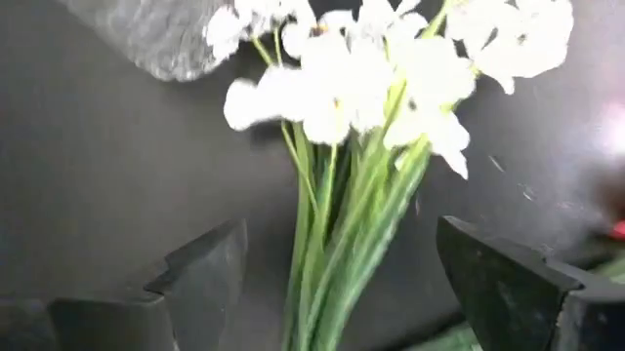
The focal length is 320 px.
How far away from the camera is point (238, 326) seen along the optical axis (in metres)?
0.144

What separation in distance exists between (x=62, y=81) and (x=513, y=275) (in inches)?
7.66

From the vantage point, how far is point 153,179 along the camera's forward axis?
0.481ft

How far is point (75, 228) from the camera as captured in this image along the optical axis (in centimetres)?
14.4

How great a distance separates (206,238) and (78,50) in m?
0.130

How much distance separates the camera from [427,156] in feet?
0.449

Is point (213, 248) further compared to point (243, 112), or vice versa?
point (243, 112)

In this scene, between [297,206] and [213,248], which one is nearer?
[213,248]

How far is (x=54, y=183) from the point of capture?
0.145m

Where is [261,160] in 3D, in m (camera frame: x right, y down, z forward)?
(-0.027, -0.007, 0.150)

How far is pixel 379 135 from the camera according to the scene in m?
0.129

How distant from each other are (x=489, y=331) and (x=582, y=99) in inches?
5.69

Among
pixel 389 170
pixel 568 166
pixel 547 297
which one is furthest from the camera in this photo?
pixel 568 166

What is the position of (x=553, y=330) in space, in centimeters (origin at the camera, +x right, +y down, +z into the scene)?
(4.5, 3.0, 6.0)

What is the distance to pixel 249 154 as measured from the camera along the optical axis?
150mm

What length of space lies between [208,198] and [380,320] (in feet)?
0.322

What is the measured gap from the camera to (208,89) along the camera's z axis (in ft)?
0.495

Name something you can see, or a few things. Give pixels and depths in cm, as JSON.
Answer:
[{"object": "white flowers", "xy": [360, 88], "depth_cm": 12.8}]
